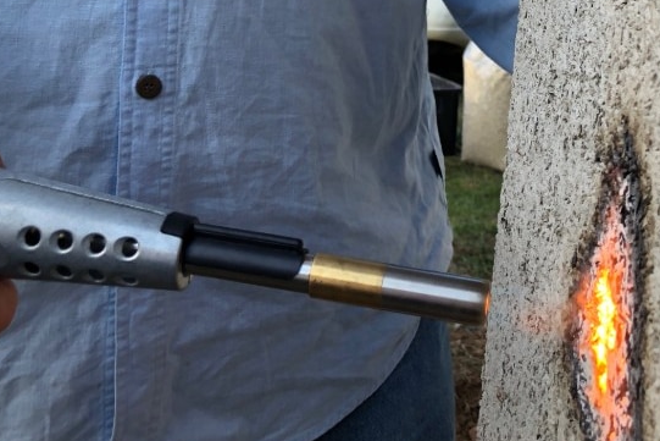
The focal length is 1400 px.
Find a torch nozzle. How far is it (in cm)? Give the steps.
Pixel: (334, 275)
Endpoints: (186, 246), (488, 304)
Size in pixels = sqrt((488 - 186)^2 + (304 - 246)^2) = 308 px
Physical size: about 12.5 cm
Distance = focal length * physical size / size in pixels = 1400 * 12.5 / 308 = 56.8 cm
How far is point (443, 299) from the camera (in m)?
0.56
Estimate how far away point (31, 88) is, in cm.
70.1
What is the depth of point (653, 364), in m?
0.47
